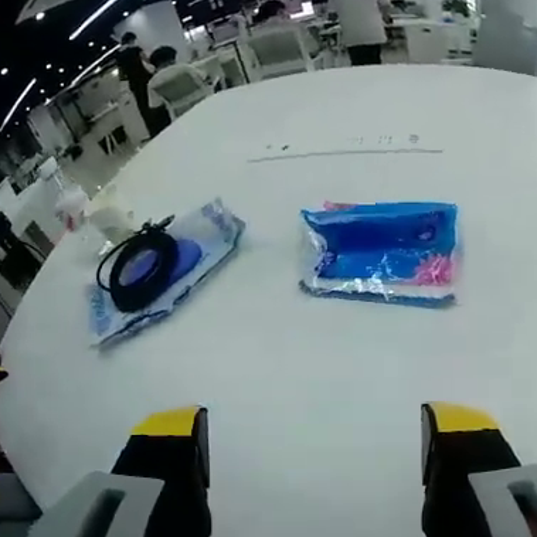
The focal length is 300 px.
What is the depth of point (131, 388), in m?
0.229
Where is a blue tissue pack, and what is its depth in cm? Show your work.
Location: (383, 250)
Edges: (380, 203), (380, 301)
Span in the image = 301 − 203 = 98 px
Physical span ≈ 7.9 cm
Distance from the camera = focal length × physical span / span in the image = 300 × 7.9 / 98 = 24.2 cm
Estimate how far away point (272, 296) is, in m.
0.259
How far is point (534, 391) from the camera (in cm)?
15.3
